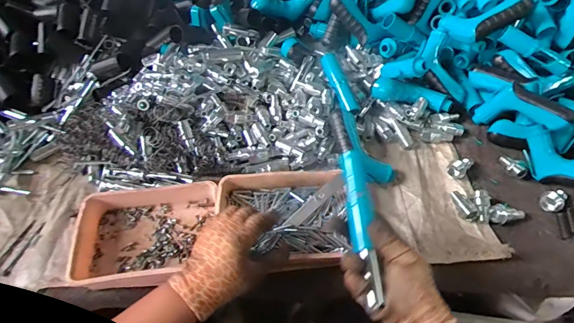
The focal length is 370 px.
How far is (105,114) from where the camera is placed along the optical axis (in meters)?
0.64

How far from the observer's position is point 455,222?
55.6 cm

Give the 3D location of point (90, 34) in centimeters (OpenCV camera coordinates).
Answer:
(-38.3, -24.7, 72.7)

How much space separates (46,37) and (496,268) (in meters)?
0.81

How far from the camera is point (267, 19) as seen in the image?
2.429 ft

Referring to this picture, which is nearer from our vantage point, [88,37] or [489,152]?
[489,152]

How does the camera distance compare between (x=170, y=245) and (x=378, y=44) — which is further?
(x=378, y=44)

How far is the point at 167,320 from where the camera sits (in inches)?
17.04

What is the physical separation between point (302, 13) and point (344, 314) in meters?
0.60

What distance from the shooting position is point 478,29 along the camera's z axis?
2.061 feet

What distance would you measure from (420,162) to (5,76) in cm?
75.3

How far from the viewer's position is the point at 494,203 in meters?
0.55

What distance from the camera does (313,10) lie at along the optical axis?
0.76m

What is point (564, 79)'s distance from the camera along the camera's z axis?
25.25 inches

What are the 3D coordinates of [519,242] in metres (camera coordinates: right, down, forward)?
(0.326, 0.114, 0.525)

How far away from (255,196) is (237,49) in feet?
0.93

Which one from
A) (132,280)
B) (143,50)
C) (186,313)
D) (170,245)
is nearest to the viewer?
(186,313)

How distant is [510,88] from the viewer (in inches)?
23.71

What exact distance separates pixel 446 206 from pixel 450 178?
0.05m

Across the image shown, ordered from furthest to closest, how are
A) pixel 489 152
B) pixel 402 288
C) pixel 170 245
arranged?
1. pixel 489 152
2. pixel 170 245
3. pixel 402 288

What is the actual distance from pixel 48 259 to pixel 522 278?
0.66m

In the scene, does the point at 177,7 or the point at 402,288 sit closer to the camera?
the point at 402,288

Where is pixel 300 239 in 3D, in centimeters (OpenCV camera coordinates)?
(1.9, 11.3, 54.2)
